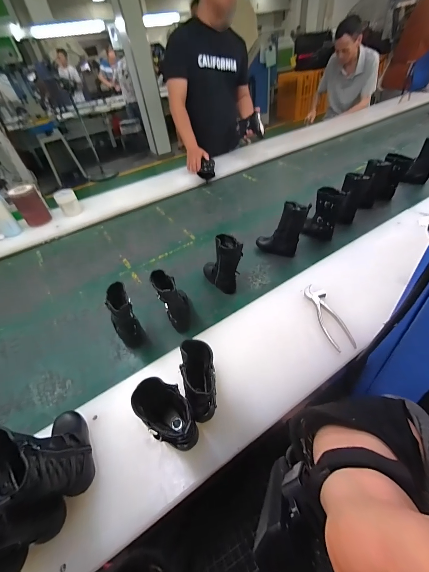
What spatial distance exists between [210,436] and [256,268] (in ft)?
1.710

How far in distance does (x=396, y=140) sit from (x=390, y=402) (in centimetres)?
205.6

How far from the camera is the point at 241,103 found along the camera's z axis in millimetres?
1546

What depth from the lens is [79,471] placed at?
38.4 cm

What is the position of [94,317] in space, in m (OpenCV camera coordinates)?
(-0.360, 0.094, 0.757)

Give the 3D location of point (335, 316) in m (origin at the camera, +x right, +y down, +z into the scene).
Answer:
(0.282, 0.070, 0.588)

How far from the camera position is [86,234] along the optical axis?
111.5cm

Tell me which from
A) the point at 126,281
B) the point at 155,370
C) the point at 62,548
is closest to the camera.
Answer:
the point at 62,548

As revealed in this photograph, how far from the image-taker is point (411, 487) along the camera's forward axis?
0.148 metres

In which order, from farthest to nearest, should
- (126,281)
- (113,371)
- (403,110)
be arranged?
(403,110), (126,281), (113,371)

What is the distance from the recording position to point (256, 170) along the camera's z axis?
144.8cm

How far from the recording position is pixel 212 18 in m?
1.234

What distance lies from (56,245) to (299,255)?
99.6 cm

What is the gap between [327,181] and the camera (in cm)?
118.4

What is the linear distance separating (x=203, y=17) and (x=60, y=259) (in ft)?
4.539

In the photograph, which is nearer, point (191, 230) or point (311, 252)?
point (311, 252)

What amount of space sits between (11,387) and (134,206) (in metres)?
0.988

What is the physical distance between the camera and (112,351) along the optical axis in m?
0.662

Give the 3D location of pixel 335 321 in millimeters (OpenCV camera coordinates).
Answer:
(276, 82, 576)

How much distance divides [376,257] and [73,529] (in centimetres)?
80.2

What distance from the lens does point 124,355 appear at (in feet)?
2.117

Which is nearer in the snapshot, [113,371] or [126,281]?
[113,371]

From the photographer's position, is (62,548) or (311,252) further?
(311,252)
